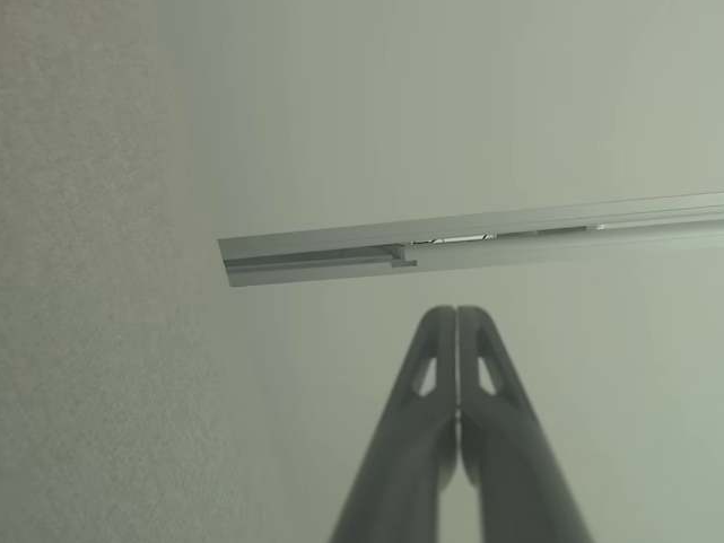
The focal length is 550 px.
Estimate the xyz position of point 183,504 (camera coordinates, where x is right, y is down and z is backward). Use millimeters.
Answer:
(-91, 120, -301)

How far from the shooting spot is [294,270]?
30.12 inches

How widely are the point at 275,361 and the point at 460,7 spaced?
521 mm

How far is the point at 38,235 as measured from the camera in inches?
8.89

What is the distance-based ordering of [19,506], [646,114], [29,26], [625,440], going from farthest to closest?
1. [625,440]
2. [646,114]
3. [29,26]
4. [19,506]

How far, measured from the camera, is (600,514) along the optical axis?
0.843m

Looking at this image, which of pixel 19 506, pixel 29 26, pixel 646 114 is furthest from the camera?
pixel 646 114

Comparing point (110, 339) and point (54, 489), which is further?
point (110, 339)

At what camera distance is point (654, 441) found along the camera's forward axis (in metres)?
0.790

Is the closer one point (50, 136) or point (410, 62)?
point (50, 136)

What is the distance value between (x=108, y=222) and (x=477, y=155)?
0.481 m

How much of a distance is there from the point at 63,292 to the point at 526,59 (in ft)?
1.801

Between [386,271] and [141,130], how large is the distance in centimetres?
46.1

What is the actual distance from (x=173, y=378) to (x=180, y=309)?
3.9cm

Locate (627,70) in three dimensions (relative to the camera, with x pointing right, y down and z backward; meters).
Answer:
(0.308, -0.238, -0.606)

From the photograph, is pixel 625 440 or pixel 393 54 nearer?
pixel 393 54

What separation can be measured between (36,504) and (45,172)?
122 mm

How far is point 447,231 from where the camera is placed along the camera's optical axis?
70.8cm

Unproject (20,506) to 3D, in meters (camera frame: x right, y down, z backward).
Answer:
(-0.112, 0.078, -0.199)

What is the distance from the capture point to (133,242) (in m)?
0.290

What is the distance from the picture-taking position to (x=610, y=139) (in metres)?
0.637

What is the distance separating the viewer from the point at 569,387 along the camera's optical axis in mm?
774

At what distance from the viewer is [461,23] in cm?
61.1
